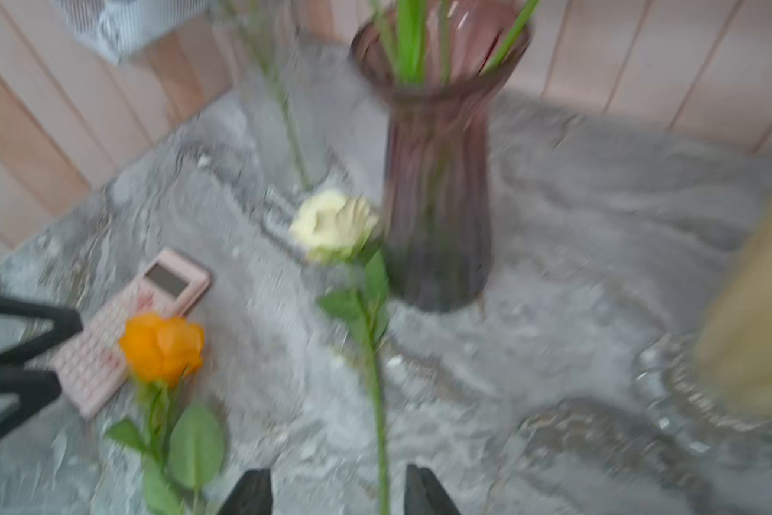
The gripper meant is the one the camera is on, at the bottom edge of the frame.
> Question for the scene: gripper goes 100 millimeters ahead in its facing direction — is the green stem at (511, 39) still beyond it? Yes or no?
Yes
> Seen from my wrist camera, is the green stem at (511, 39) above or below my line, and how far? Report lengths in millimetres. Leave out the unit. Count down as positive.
-93
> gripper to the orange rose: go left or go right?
left
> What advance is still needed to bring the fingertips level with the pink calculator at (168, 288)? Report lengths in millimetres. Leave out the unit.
316
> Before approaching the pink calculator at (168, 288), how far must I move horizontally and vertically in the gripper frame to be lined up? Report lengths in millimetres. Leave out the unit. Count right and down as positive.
-193, 131
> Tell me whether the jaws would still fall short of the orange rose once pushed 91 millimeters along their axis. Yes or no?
Yes
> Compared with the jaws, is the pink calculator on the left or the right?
left
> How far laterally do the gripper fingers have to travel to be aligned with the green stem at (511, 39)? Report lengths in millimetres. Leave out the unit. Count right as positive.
89
